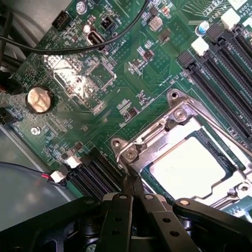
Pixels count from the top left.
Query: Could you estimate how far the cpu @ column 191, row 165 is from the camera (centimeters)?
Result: 15.1 cm
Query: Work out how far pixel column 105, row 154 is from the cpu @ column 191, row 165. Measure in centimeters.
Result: 6.7 cm
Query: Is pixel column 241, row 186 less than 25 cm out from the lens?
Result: yes
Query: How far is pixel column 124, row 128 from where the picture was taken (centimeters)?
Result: 16.1 cm
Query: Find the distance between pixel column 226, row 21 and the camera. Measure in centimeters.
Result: 11.7 cm
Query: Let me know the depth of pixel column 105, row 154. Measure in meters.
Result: 0.169 m
